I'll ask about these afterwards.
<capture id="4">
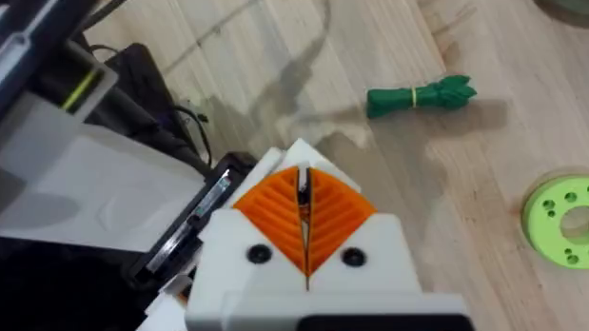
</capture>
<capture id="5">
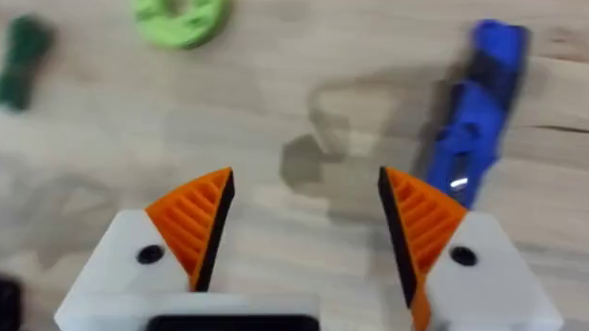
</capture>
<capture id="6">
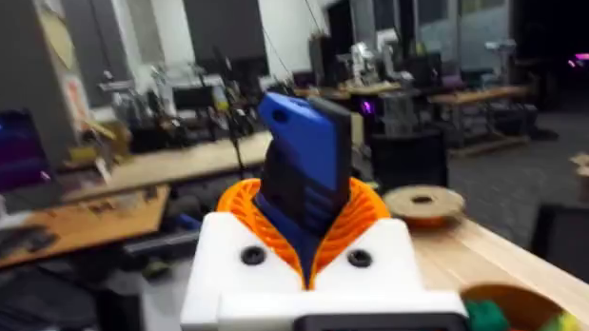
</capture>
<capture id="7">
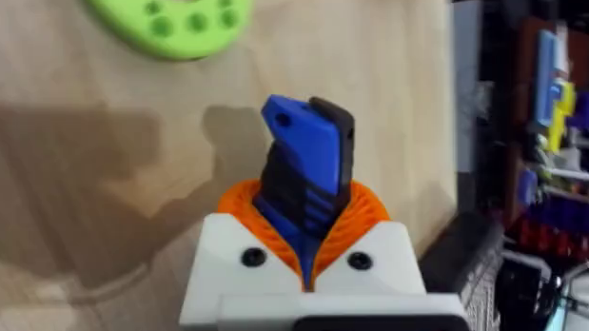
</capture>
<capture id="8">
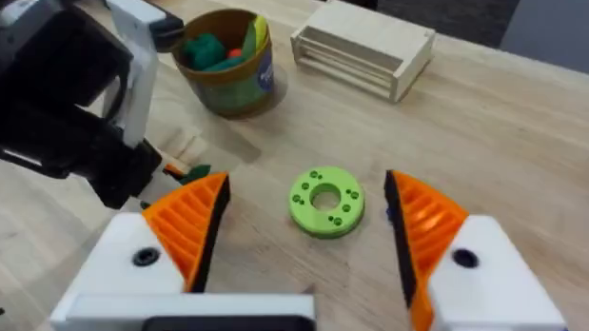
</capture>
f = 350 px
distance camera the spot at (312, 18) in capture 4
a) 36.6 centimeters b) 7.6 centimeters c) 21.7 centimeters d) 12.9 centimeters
a

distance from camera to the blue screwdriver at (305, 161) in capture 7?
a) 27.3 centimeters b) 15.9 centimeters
b

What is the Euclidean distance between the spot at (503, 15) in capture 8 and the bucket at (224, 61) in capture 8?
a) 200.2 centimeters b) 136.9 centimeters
a

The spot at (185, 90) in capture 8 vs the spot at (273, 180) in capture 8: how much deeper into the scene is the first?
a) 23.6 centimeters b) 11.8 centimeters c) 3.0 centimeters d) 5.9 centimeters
b

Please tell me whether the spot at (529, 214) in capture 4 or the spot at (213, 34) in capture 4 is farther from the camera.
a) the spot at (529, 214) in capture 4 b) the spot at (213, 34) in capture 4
b

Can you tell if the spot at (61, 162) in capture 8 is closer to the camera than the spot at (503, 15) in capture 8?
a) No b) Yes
b

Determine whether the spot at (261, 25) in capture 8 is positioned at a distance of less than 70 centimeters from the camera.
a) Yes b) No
a

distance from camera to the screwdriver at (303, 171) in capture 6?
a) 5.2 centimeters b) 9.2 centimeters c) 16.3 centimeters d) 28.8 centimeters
c

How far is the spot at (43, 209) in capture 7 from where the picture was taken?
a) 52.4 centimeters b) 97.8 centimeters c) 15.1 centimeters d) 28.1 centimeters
c

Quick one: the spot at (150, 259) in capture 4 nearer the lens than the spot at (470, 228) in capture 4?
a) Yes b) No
a

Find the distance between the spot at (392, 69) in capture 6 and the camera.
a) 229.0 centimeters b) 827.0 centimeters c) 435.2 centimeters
c

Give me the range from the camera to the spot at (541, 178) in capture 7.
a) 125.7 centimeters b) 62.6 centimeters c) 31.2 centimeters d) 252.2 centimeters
a

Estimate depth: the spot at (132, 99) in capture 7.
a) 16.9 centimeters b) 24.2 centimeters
a

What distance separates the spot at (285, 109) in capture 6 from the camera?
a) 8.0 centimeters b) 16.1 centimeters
b

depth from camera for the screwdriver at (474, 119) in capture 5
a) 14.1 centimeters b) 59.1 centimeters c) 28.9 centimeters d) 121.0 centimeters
c

